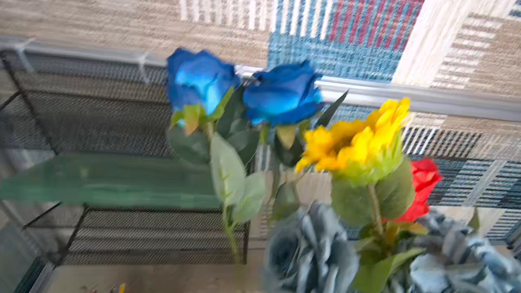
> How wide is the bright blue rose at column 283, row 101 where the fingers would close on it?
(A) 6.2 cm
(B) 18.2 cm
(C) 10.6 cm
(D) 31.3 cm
A
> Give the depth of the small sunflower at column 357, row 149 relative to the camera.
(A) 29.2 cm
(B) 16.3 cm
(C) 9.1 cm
B
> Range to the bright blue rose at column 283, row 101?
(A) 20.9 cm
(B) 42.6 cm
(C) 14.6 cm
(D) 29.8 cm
A
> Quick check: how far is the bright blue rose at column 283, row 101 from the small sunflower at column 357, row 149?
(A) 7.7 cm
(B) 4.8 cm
A
